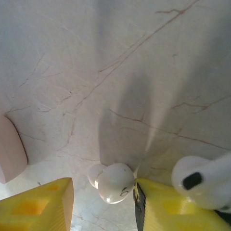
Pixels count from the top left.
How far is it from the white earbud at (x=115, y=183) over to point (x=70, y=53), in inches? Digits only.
2.5

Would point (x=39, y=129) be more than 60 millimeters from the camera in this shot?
Yes.

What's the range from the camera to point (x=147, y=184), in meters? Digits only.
0.082

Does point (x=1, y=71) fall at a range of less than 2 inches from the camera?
No.

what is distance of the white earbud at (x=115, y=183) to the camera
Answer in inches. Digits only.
3.3

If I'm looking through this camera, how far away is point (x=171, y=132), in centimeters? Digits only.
7.2

